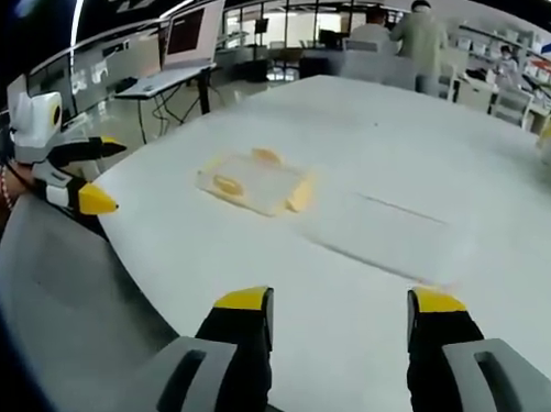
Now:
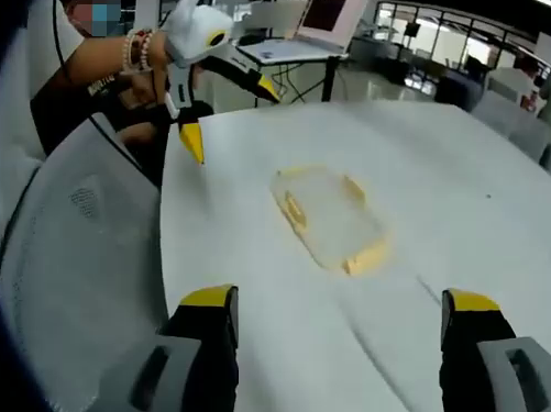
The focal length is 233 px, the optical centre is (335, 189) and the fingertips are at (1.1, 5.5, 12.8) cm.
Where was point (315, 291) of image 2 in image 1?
[276, 234]
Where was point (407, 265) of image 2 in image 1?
[337, 188]
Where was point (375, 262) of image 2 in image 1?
[311, 195]
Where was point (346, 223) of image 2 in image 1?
[272, 178]
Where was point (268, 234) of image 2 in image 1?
[212, 215]
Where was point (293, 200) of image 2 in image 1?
[223, 179]
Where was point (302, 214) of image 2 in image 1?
[237, 185]
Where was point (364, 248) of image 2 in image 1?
[294, 189]
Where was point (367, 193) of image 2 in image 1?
[280, 155]
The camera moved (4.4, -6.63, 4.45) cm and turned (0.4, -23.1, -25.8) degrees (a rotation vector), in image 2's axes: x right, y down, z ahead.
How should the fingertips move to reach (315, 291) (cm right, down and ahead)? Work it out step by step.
Match in image 1: (276, 234)
Lens distortion: too large to triangulate
Depth ≈ 23.7 cm
Right of the camera ≈ -2.2 cm
Down from the camera ≈ 11.1 cm
Offset = (right, down, depth) - fingertips = (-2.2, 11.1, 23.7) - (1.1, 5.5, 12.8) = (-3.3, 5.6, 10.9) cm
Between the fingers? no
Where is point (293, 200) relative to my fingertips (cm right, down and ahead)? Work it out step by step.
Match in image 1: (223, 179)
Lens distortion: too large to triangulate
Depth ≈ 29.6 cm
Right of the camera = (x - centre x) · depth / focal length = (293 - 335) · 29.6 / 233 = -5.3 cm
Down from the camera = (y - centre y) · depth / focal length = (200 - 189) · 29.6 / 233 = 1.4 cm
Offset = (right, down, depth) - fingertips = (-5.3, 1.4, 29.6) - (1.1, 5.5, 12.8) = (-6.4, -4.1, 16.8) cm
Between the fingers? no
